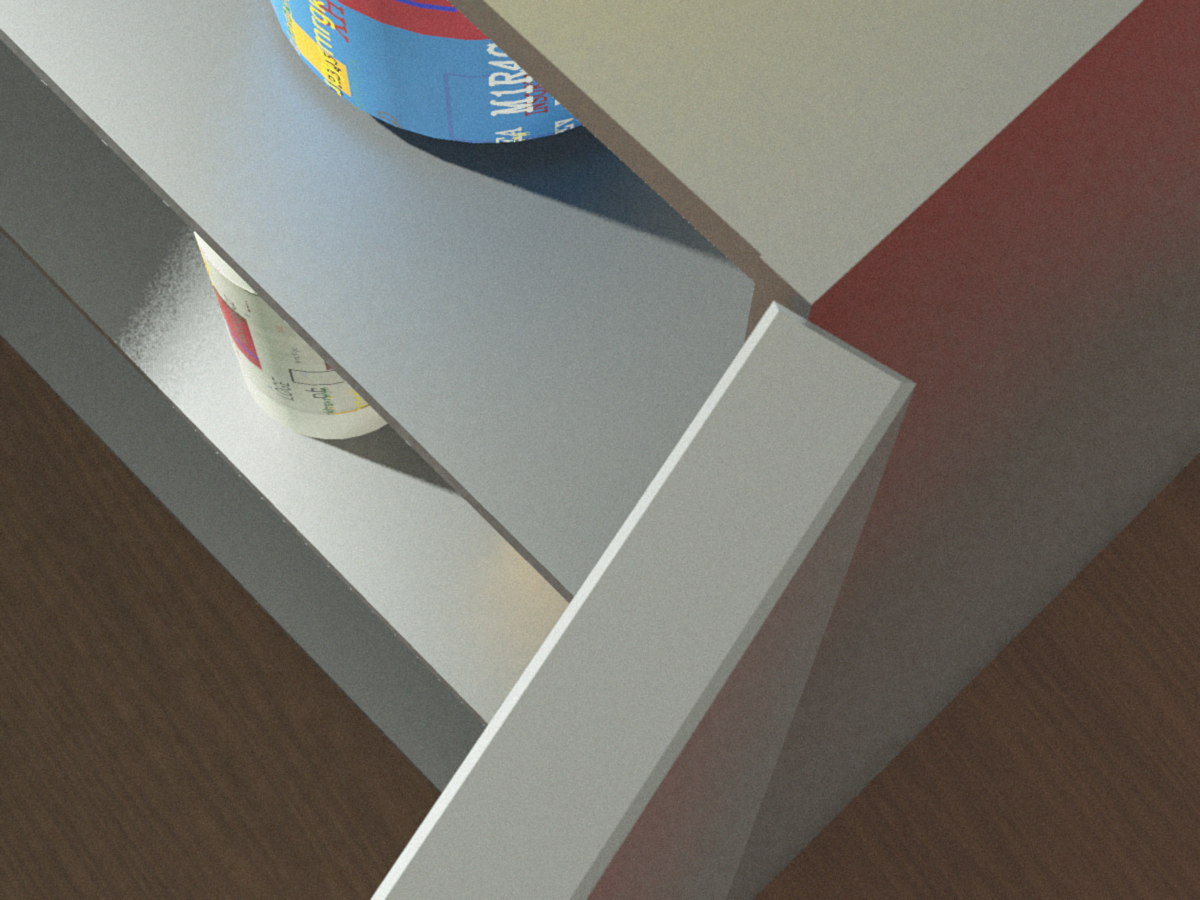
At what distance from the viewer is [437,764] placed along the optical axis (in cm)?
65.2

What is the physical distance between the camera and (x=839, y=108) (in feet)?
0.677

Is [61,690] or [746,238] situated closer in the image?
[746,238]

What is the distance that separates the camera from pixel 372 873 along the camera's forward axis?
2.123 ft

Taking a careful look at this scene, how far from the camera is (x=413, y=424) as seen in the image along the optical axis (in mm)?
359

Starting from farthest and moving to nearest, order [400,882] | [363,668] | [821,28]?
[363,668], [821,28], [400,882]

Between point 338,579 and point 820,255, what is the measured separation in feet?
1.578

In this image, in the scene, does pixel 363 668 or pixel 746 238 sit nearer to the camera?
pixel 746 238

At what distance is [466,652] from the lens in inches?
19.87

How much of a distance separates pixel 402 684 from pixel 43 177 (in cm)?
18.8

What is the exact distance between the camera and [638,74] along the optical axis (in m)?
0.207

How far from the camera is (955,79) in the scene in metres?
0.207

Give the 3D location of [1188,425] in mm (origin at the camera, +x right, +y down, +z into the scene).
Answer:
(147, -6, 590)

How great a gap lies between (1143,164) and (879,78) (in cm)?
7.4

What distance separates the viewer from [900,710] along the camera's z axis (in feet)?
1.840

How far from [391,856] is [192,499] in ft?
0.387

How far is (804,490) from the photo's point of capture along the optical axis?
194 millimetres

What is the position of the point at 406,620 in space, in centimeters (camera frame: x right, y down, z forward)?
(-4.2, 3.7, 50.7)

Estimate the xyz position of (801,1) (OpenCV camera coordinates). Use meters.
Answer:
(0.018, -0.040, 0.210)

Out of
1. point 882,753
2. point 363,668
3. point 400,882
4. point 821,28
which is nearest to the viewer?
point 400,882

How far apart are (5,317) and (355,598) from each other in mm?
137

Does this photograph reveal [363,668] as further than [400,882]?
Yes

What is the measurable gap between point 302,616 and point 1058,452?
30.2 cm
